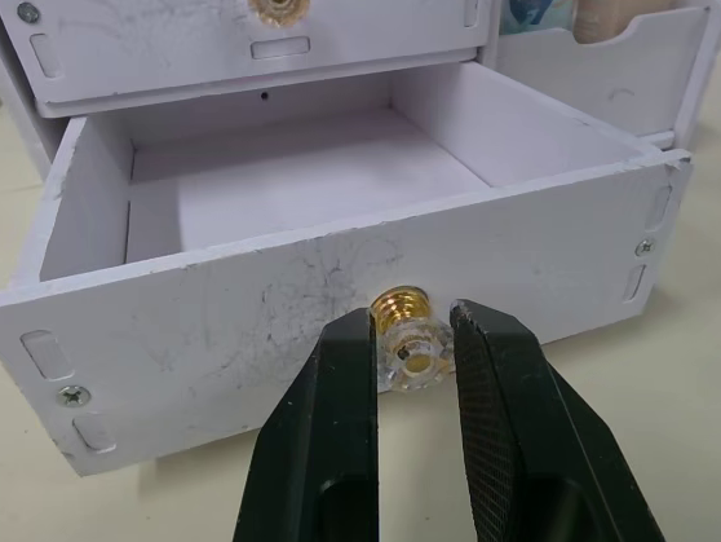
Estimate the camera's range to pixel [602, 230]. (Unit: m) 0.115 meters
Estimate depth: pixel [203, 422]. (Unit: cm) 11.1 centimeters
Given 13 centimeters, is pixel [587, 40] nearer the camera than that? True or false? False
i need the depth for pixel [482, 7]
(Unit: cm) 18.4 centimeters
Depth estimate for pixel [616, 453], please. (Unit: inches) 2.4 inches
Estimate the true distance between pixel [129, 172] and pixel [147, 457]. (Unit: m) 0.138 meters
